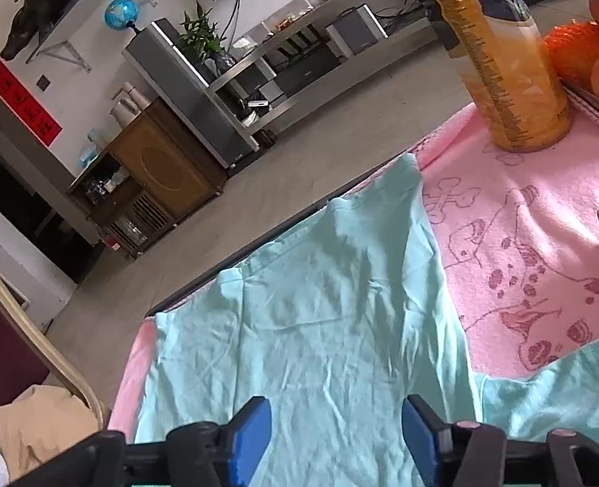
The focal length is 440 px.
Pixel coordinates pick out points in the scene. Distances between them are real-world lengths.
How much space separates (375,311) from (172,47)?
2123 millimetres

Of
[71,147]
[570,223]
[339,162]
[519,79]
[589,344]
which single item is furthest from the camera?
[71,147]

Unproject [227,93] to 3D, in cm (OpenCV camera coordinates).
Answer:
(-39.1, -80.6, 223.5)

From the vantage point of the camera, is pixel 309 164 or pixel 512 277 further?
pixel 309 164

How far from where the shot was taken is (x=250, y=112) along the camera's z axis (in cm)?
228.4

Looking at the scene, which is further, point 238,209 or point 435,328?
point 238,209

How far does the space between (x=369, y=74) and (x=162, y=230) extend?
1423 mm

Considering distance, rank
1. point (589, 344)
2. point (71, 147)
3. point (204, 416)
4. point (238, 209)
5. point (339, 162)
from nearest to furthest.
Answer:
point (589, 344) → point (204, 416) → point (339, 162) → point (238, 209) → point (71, 147)

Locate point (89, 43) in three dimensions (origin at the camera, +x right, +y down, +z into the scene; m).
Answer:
(-1.222, -1.187, 2.151)

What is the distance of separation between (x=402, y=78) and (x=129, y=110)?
1394 mm

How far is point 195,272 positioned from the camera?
180.1cm

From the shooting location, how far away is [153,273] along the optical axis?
2.214 metres

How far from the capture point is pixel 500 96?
0.344m

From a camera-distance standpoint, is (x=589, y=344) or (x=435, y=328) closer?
(x=589, y=344)

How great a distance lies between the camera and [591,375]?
0.180 m

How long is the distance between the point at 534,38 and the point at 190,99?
2.101 m

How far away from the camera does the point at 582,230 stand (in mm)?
265

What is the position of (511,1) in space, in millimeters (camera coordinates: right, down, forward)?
(165, -207, 292)

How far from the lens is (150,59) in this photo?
80.92 inches

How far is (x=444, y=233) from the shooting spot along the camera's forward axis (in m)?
0.364

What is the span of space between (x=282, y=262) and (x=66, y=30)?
7.826 ft

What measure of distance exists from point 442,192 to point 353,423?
0.240m

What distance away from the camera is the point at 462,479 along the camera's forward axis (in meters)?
0.064
